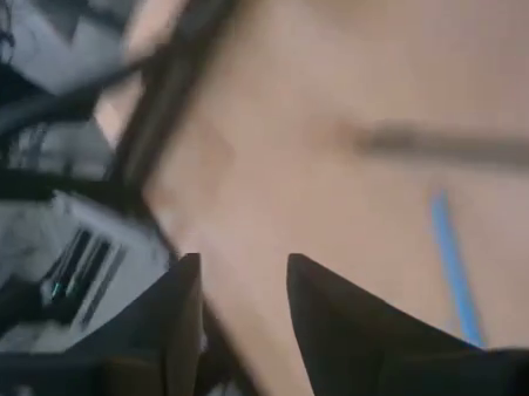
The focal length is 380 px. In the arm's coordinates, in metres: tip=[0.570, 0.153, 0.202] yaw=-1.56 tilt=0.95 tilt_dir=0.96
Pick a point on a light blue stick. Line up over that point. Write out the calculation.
Light blue stick: pixel (454, 268)
Spot straight below the gripper: (471, 265)
Error right in the image ~ -0.010 m
Error up in the image ~ -0.003 m
Image right, in the arm's axes = (cos(yaw), sin(yaw)) = (cos(-1.56), sin(-1.56)) = (0.011, -1.000)
Image up, in the arm's axes = (-sin(yaw), cos(yaw)) = (1.000, 0.011)
Move = error right * image right + error up * image up = -0.010 * (0.011, -1.000) + (-0.003) * (1.000, 0.011) = (-0.003, 0.010) m
Goal = tip + move = (0.570, 0.153) + (-0.003, 0.010) = (0.567, 0.163) m
Length of the move = sqrt((-0.003)**2 + 0.010**2) = 0.010 m
Lined up before moving (within 0.02 m)? 0.010 < 0.02, so yes
